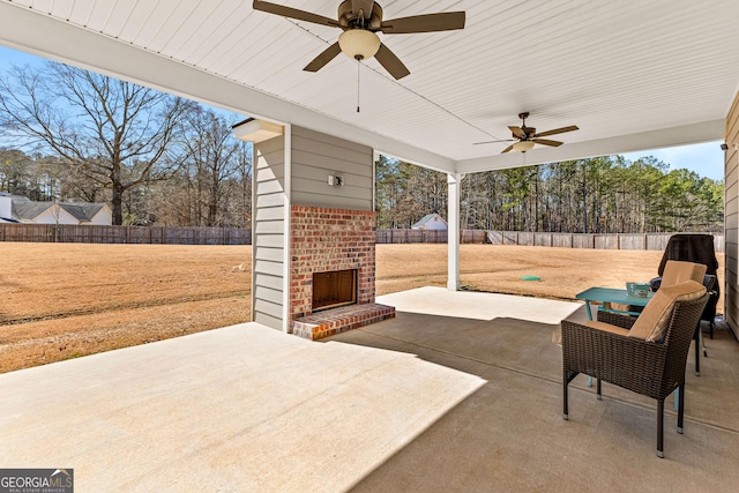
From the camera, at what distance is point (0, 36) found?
235cm

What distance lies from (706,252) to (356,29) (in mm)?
5393

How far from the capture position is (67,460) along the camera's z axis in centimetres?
176

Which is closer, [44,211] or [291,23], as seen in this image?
[291,23]

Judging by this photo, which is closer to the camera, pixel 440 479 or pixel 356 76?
pixel 440 479

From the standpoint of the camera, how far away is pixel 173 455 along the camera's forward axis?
5.98 feet

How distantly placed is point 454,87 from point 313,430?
3612 mm

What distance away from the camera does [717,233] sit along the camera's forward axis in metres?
11.9

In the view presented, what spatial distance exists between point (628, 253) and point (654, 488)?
1470cm

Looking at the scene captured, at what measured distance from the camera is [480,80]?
353 centimetres

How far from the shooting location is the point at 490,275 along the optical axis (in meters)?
9.89

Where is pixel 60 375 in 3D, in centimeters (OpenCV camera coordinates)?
(-265, 111, 283)

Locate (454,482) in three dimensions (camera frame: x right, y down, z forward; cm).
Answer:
(42, 116, 163)

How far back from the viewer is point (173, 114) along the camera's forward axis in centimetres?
834

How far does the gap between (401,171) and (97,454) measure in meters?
23.2

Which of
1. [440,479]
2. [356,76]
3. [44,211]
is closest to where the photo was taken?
[440,479]

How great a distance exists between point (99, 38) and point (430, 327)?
4508mm

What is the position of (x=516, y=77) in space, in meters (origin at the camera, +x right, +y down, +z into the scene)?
(1.55, -1.77, 3.46)

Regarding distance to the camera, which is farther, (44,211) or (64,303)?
(44,211)

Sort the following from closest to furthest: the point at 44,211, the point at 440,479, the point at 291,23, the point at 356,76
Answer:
the point at 440,479 < the point at 291,23 < the point at 356,76 < the point at 44,211

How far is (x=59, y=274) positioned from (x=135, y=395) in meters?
5.03

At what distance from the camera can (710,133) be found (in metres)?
4.66

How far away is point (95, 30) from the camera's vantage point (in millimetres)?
2691
